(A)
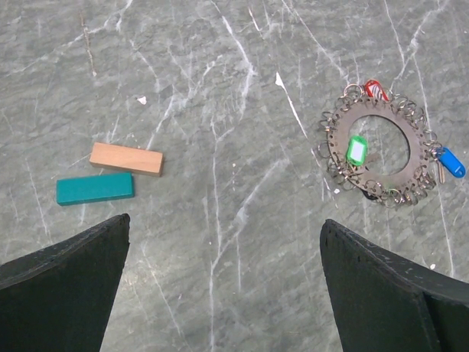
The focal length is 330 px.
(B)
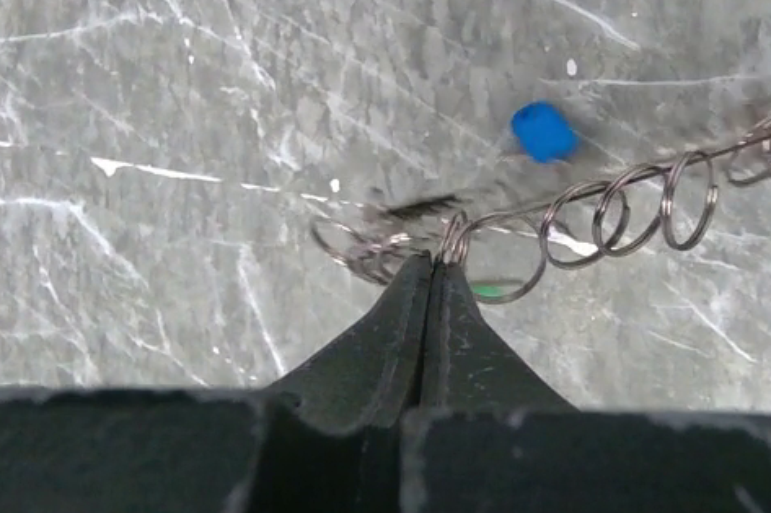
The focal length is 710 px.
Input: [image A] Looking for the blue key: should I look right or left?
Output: Right.
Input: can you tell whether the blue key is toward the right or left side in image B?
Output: Right.
